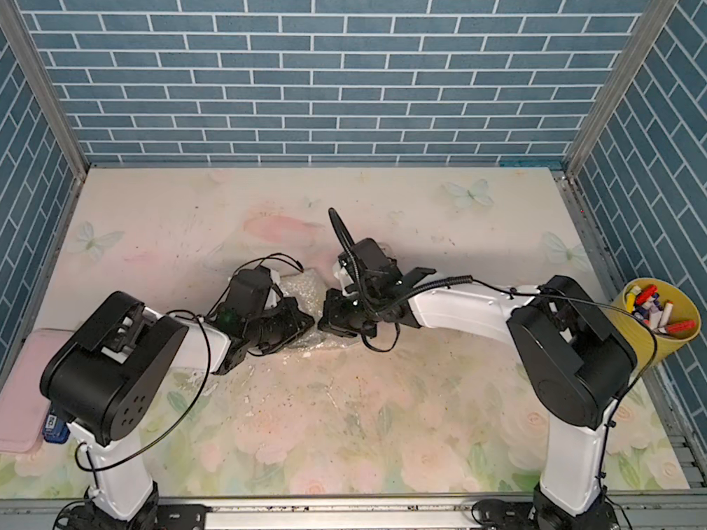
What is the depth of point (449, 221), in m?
1.15
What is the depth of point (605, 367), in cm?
52.1
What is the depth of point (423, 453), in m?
0.83
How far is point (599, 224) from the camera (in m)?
1.18
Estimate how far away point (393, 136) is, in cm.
121.0
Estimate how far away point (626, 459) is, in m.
0.82
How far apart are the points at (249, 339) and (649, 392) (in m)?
0.71
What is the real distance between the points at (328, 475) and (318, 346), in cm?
20.8
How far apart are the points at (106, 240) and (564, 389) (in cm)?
90.6
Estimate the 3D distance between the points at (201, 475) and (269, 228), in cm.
49.9
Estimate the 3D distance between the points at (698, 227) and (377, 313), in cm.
59.6
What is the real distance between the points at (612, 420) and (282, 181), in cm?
82.3
